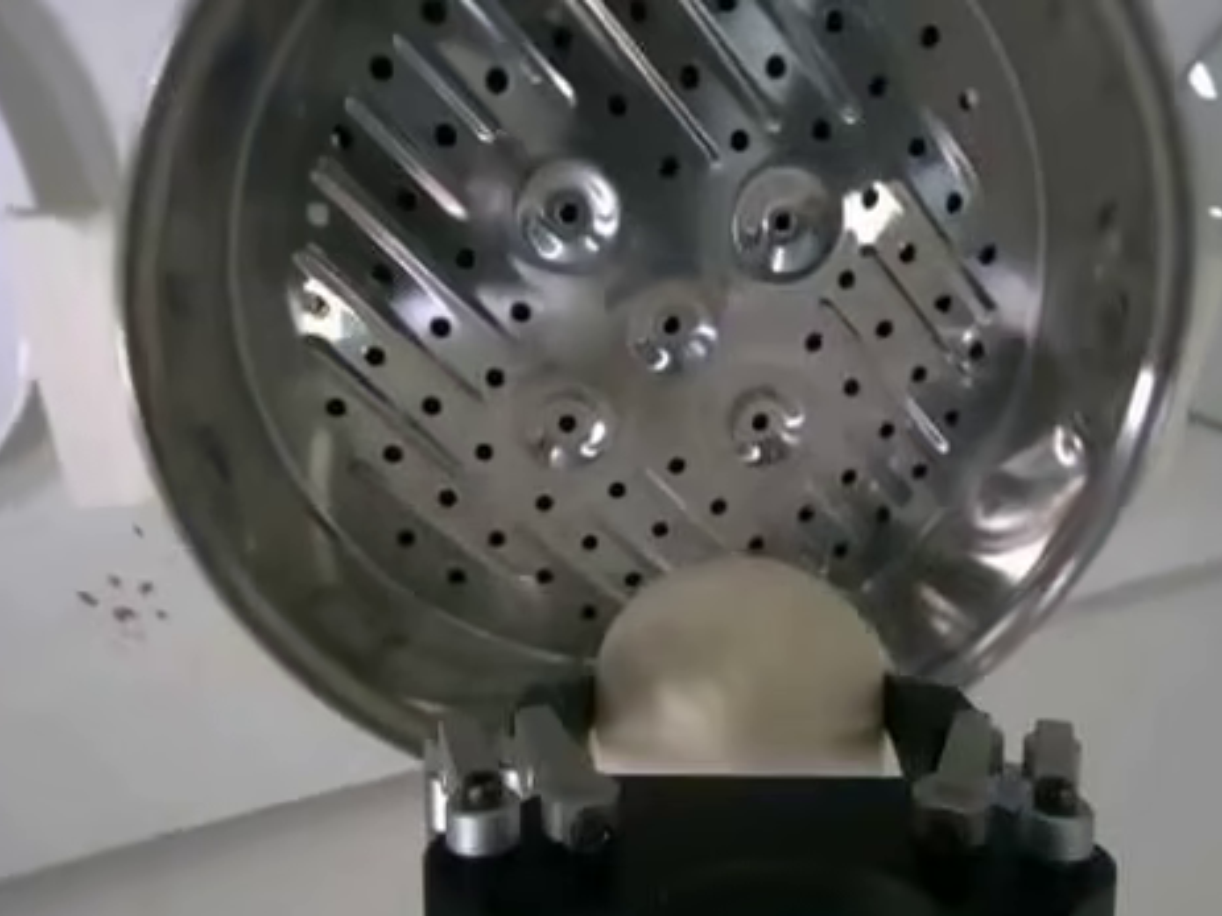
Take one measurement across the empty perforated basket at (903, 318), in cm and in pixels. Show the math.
Real span ≈ 29.9 cm
Edge pixels: (135, 376), (1183, 376)
Span in pixels = 1183 - 135 = 1048 px
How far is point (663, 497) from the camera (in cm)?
33.1
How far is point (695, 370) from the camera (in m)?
0.315
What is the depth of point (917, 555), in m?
0.346
